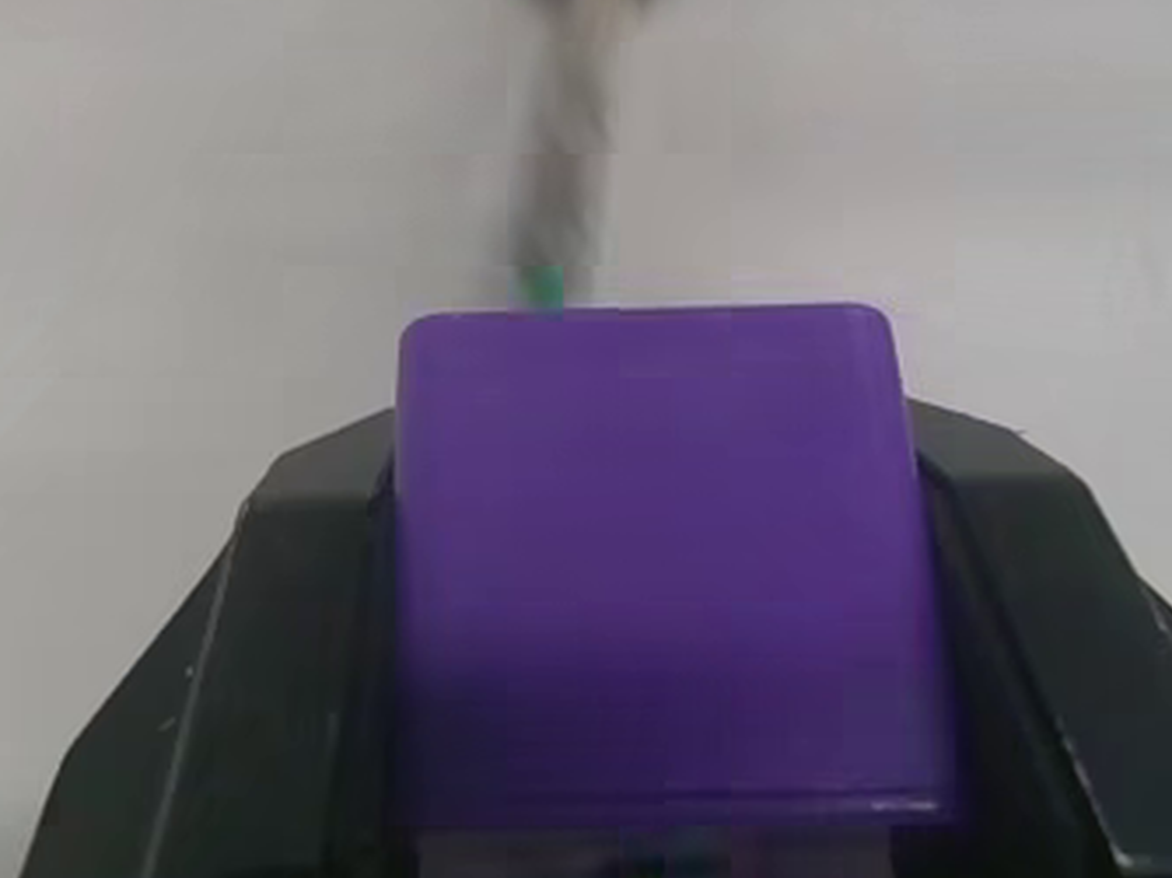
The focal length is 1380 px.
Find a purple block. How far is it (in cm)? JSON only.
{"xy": [666, 582], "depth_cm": 7.0}
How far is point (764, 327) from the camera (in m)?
0.077
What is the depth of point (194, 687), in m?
0.065
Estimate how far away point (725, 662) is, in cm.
6.8
